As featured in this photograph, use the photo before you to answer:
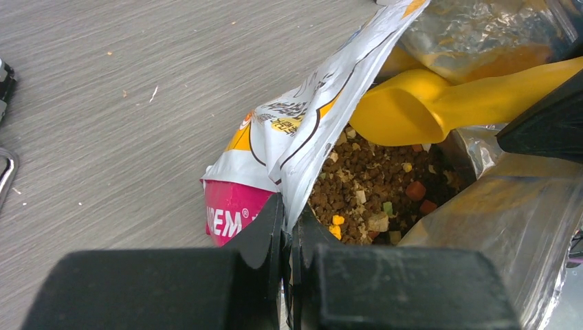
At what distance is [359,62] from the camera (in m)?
0.140

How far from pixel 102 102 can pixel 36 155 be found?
0.095 meters

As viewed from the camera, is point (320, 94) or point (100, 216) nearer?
point (320, 94)

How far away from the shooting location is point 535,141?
0.150 meters

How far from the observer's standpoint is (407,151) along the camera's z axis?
1.024ft

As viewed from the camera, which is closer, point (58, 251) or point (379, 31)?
point (379, 31)

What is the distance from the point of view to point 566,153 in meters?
0.146

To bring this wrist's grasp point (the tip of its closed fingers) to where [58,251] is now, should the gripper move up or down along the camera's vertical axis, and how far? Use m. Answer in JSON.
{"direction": "down", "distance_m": 0.078}

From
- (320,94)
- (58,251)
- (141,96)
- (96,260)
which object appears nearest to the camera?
(96,260)

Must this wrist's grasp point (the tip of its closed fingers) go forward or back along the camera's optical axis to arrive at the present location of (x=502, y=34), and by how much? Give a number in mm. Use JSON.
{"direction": "forward", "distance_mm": 20}

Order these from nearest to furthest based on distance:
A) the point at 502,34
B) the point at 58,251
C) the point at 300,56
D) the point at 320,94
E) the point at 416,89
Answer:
the point at 320,94, the point at 502,34, the point at 416,89, the point at 58,251, the point at 300,56

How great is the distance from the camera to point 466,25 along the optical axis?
17.4 cm

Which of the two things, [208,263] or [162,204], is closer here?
[208,263]

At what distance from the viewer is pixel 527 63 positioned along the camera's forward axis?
174mm

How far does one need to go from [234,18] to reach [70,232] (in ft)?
1.154

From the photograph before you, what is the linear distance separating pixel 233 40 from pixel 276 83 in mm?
89

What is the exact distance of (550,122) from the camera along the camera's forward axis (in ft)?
0.452

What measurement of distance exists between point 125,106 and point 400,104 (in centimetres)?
33.4

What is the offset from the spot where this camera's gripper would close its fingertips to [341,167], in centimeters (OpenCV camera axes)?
(5.3, -1.6, 14.9)

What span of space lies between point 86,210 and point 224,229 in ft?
0.806

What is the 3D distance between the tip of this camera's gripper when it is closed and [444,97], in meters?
0.129

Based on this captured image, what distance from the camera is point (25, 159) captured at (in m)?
0.341

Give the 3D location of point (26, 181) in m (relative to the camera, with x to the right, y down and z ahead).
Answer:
(-0.303, 0.018, 0.336)

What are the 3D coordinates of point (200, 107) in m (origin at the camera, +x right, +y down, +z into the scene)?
(-0.121, -0.077, 0.395)

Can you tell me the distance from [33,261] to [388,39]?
40.6 centimetres

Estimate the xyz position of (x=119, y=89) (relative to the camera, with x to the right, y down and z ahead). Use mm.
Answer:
(-221, -97, 381)

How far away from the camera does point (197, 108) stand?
1.293ft
